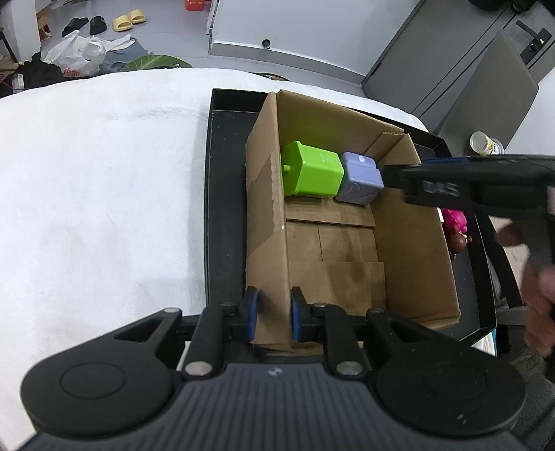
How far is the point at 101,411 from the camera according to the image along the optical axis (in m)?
0.04

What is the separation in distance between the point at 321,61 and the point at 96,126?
138.1cm

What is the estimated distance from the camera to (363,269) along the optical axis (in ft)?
0.82

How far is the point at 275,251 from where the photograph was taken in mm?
145

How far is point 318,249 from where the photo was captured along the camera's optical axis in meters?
0.25

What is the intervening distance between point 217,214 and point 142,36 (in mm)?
1531

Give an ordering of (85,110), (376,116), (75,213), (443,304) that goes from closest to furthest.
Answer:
(443,304) < (75,213) < (85,110) < (376,116)

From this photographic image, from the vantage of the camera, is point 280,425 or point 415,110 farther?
point 415,110

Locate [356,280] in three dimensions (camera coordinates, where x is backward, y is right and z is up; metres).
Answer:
(-0.244, 0.080, -0.049)

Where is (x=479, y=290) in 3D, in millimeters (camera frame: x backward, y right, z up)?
(-325, 344, -100)

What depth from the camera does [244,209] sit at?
25.7 centimetres

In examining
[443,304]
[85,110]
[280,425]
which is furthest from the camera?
[85,110]

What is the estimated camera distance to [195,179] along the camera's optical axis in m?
0.26

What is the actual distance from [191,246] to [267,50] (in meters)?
1.32

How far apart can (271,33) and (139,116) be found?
1.19 metres

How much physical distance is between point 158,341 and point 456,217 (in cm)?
41.3

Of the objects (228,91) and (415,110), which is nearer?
(228,91)

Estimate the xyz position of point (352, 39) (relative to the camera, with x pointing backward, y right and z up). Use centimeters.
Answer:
(-109.2, 42.7, 106.7)

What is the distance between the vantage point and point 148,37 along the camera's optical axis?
103.0 centimetres

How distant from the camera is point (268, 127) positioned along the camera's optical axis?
178 millimetres

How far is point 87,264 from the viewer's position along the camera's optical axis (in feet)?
0.62

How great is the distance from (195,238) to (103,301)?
105 mm

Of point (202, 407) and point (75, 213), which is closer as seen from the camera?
point (202, 407)
